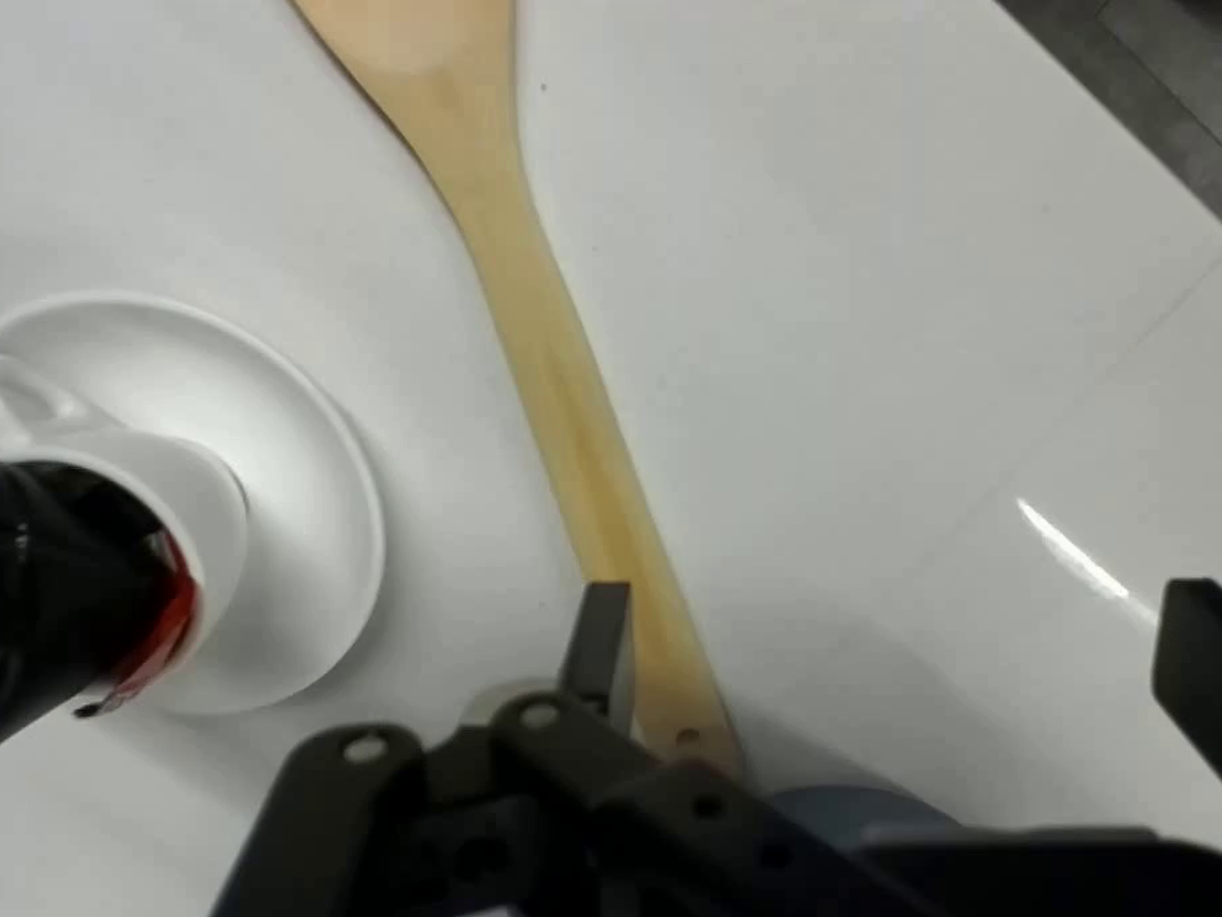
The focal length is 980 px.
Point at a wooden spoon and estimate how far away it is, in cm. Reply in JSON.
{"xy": [421, 51], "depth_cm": 23.6}
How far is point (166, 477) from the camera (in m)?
0.240
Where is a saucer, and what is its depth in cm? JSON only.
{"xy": [154, 358], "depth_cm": 26.5}
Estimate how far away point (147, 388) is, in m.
0.268
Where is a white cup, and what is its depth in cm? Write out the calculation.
Location: (42, 423)
Endpoints: (31, 368), (229, 603)
Apparent span = sqrt((229 - 31)**2 + (603 - 368)**2) = 307 px
Physical span ~ 8.2 cm
Depth = focal length * physical span / apparent span = 980 * 8.2 / 307 = 26.2 cm
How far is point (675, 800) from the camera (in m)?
0.089
